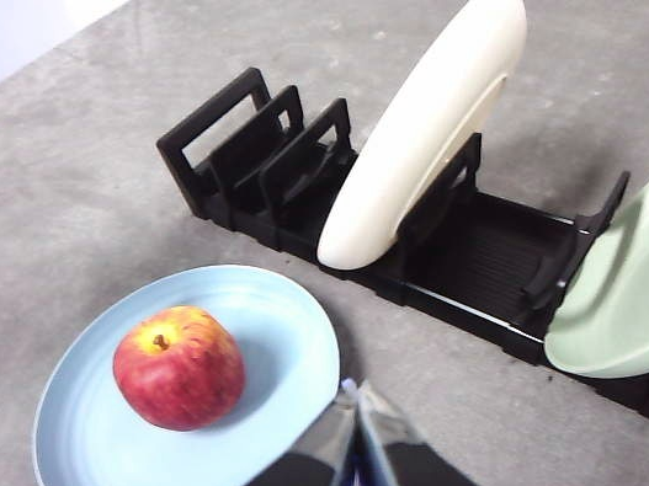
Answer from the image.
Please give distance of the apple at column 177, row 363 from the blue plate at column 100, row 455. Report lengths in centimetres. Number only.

10.0

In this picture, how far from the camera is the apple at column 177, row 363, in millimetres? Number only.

311

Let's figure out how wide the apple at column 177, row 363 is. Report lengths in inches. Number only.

2.7

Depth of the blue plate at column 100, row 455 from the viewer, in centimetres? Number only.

35.5

